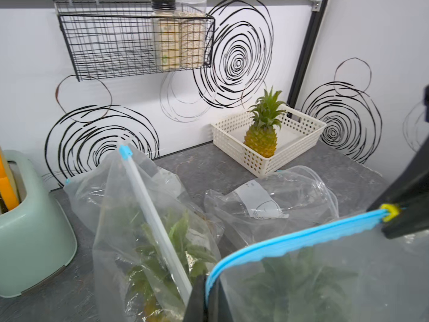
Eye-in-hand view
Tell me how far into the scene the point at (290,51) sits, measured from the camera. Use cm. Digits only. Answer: 80.0
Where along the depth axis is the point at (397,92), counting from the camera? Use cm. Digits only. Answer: 62.9
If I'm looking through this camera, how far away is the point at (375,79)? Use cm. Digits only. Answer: 66.8
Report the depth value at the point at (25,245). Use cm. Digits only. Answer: 29.9
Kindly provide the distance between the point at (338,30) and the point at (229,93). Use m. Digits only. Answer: 0.416
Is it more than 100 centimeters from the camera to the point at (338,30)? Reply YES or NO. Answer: NO
